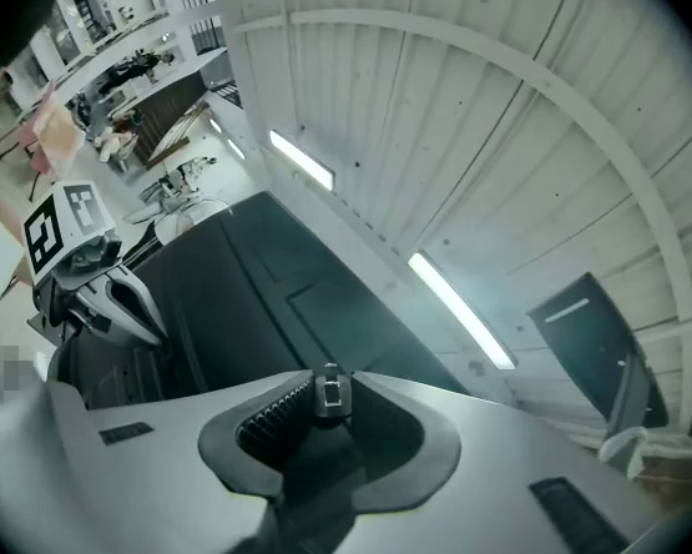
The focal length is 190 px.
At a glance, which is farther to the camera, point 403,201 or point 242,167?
point 242,167

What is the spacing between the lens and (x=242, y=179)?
13.133 ft

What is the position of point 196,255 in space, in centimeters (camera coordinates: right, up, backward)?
(-25.4, 3.8, -27.0)

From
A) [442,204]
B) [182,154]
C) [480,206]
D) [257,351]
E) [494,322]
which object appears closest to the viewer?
[257,351]

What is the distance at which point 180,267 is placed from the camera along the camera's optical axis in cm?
25.5

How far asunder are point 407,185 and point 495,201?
0.733m

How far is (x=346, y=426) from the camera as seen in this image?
0.507ft

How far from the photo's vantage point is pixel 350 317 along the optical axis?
0.757 ft

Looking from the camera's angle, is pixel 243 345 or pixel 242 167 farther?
pixel 242 167

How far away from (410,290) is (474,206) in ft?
4.570

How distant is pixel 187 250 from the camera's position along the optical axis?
0.909ft

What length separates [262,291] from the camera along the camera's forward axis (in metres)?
0.235

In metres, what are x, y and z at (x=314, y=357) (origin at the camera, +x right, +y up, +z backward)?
(-0.033, -0.087, -0.193)

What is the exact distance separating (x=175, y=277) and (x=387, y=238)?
86.06 inches

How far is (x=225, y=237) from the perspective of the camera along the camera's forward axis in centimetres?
29.2

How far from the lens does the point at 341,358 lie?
7.73 inches

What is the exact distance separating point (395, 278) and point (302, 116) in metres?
2.408

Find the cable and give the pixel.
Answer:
(332, 394)
